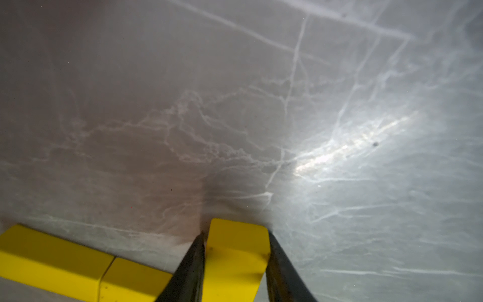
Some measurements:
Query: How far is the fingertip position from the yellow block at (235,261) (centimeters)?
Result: 1.2 centimeters.
